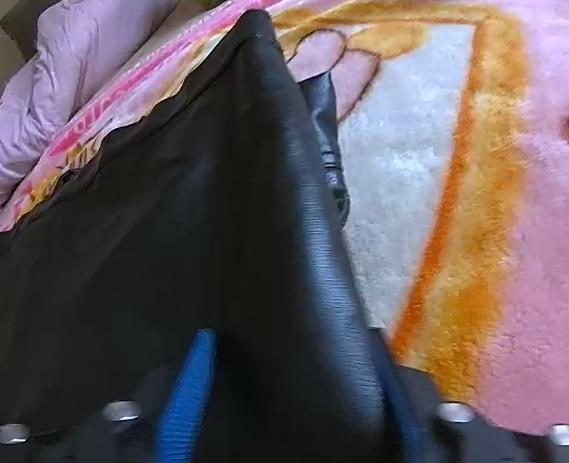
Question: Which one is closer to the lens, the spot at (150,52) or the spot at (492,162), in this image?
Answer: The nearer one is the spot at (492,162).

Question: What's the distance from my viewpoint to the lilac quilt at (41,93)? (in cm)
Answer: The lilac quilt at (41,93) sits about 75.5 cm away.

Question: distance camera the spot at (412,429)
(in cm)
Answer: The depth is 6.8 cm.

Question: The lilac quilt at (41,93) is how far from the spot at (89,138)? (in cm)
Answer: Close to 41.5 cm.

